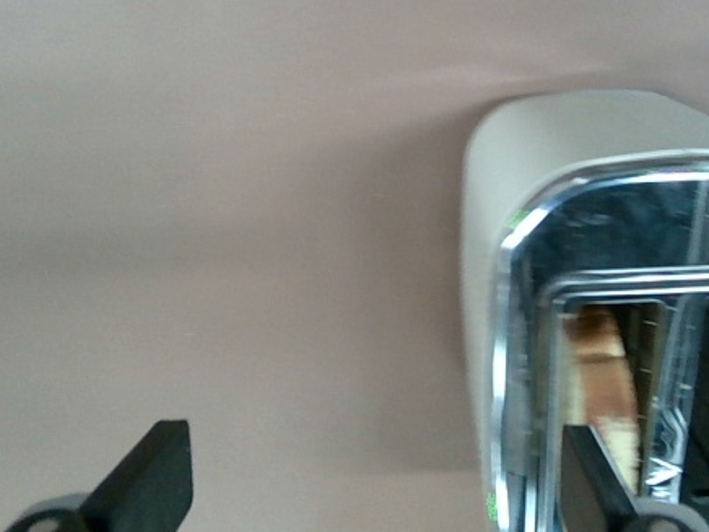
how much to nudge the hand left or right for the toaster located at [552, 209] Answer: Right 60 mm.
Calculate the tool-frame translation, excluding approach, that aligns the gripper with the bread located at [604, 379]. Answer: Right 87 mm, down 23 mm.
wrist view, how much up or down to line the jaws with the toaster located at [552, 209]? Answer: Up 51 mm.
